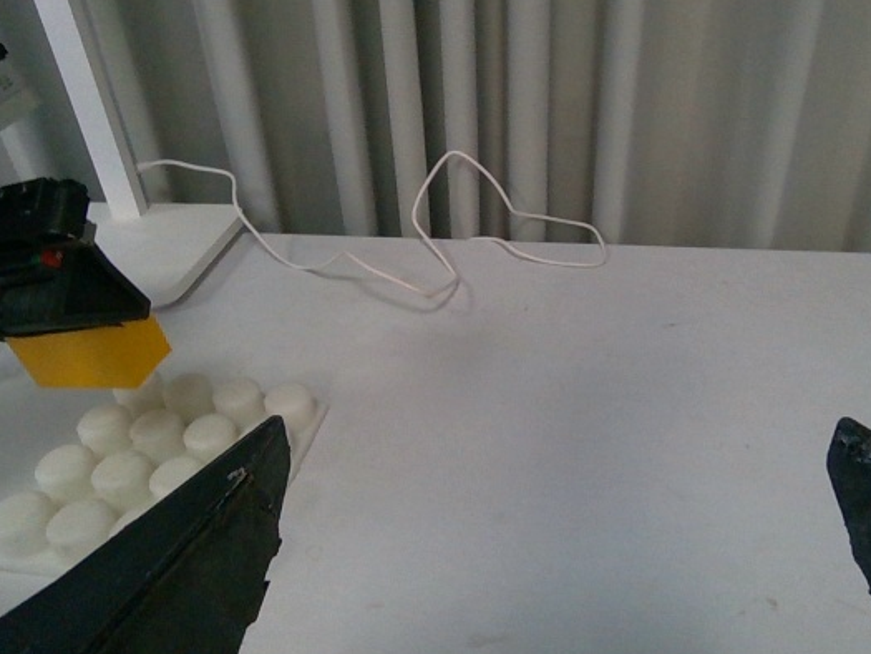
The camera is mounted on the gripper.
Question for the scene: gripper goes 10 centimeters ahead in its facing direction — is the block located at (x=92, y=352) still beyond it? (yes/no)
Yes.
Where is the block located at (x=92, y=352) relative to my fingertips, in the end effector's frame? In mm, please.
191 millimeters to the left, then 106 millimeters down, then 167 millimeters forward.
